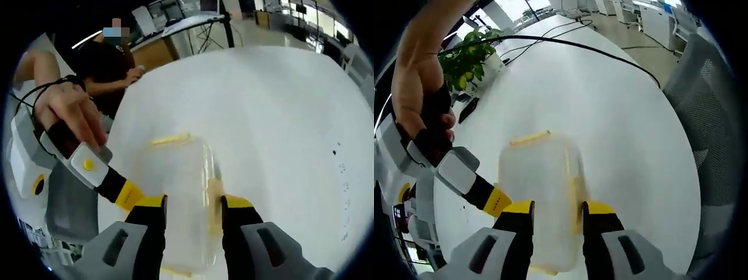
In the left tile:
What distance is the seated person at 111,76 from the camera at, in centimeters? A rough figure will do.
57 cm.

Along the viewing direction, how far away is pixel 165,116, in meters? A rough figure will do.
0.29 m.

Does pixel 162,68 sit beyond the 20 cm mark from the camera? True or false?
True.

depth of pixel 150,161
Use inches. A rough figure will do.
10 in.

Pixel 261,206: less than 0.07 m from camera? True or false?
False.

